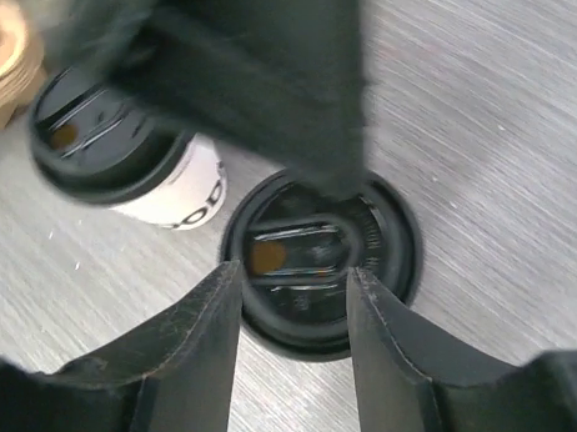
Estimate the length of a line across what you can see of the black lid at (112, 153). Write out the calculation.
Actual size ≈ 7.5 cm
Endpoints: (31, 106), (160, 180)
Apparent size = √((160 - 31)² + (180 - 106)²) = 149 px
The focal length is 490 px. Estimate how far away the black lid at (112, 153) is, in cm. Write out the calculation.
Distance = focal length × actual size / apparent size = 490 × 7.5 / 149 = 24.7 cm
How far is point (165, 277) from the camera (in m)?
0.339
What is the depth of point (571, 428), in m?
0.033
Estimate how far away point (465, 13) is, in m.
0.358
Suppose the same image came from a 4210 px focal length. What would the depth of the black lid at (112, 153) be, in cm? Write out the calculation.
Distance = focal length × actual size / apparent size = 4210 × 7.5 / 149 = 211.9 cm
